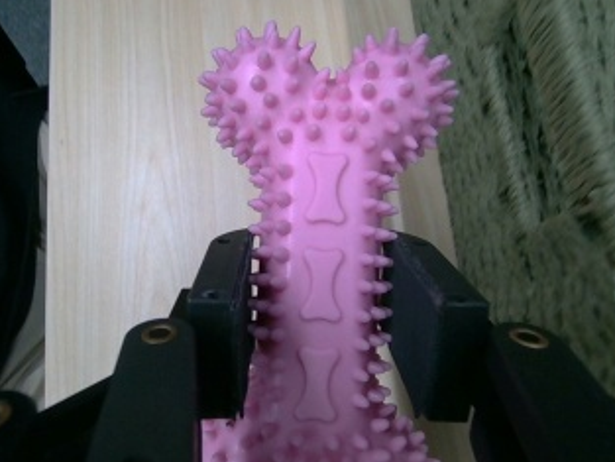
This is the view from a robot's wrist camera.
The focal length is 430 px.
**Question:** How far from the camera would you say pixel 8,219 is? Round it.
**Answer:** 31 centimetres.

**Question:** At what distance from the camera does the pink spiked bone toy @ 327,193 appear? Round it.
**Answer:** 8 centimetres.

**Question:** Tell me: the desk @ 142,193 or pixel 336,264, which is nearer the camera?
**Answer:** Pixel 336,264.

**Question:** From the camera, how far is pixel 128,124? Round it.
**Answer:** 26 centimetres.

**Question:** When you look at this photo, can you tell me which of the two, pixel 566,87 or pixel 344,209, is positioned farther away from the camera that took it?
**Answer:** Pixel 566,87.

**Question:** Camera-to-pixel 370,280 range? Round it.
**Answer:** 8 centimetres.

